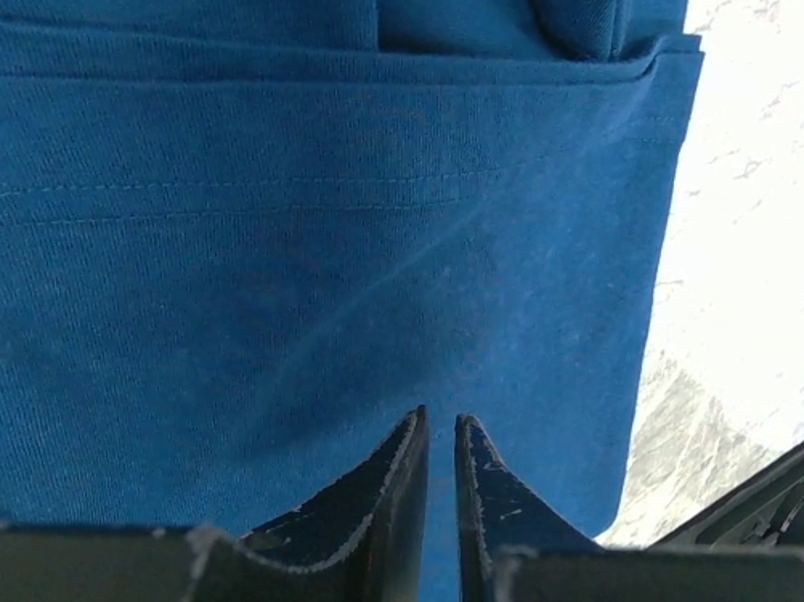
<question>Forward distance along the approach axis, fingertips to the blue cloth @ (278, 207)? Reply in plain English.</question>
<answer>Depth-wise, along the approach, the blue cloth @ (278, 207) lies in front of the fingers by 0.021 m.</answer>
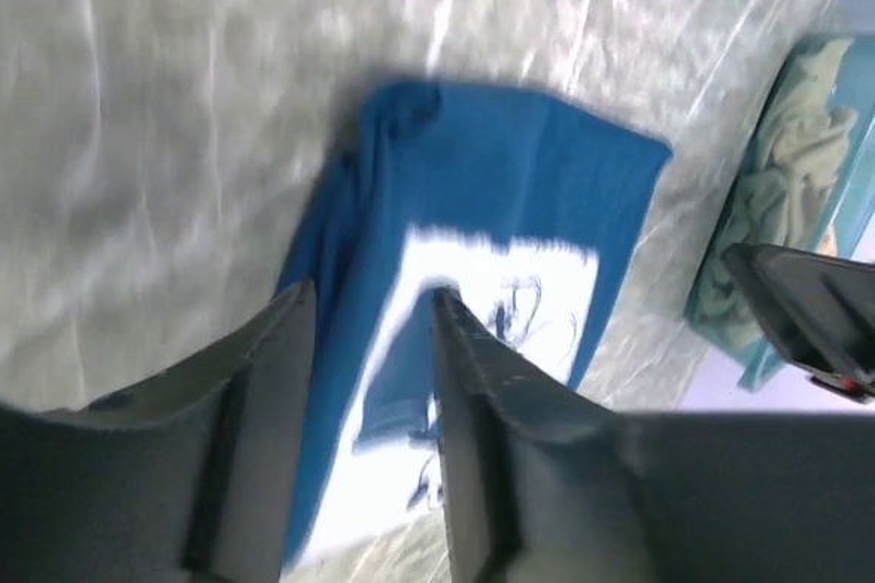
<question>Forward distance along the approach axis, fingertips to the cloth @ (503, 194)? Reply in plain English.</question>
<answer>Depth-wise, along the approach, the cloth @ (503, 194) lies in front of the fingers by 0.091 m.</answer>
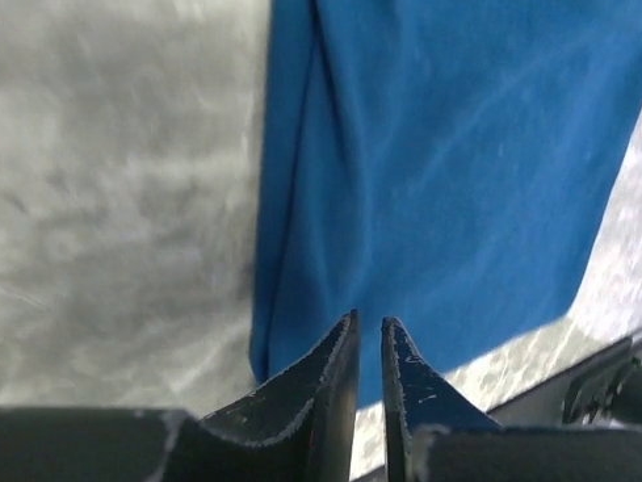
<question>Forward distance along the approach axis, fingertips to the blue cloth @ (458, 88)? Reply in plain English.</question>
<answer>Depth-wise, along the approach, the blue cloth @ (458, 88) lies in front of the fingers by 0.082 m.</answer>
